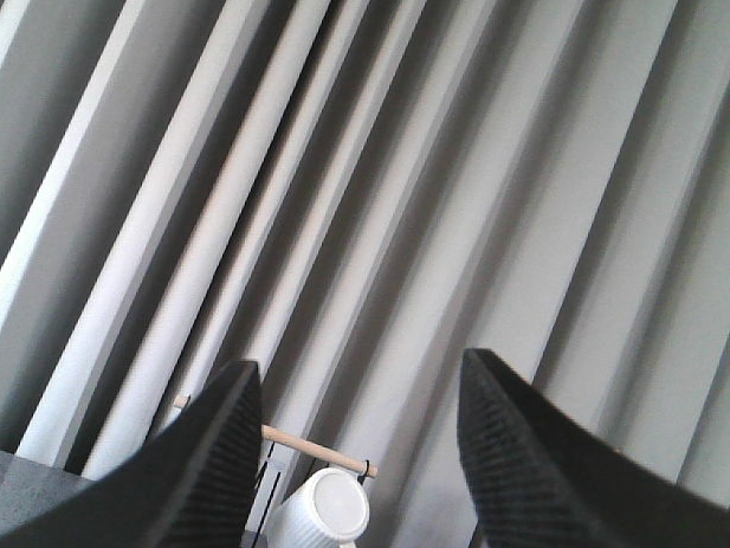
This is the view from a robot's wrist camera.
Please report the distance between the lens and point (x=589, y=268). Report lengths in inches. Roughly is fine. Digits only. -> 37
Please report the distance between the lens and point (x=560, y=496). Report lengths in inches. Roughly is fine. Digits only. -> 3
Please report the distance between the lens and point (x=166, y=13). Report lengths in inches. Roughly is fine. Digits only. -> 30
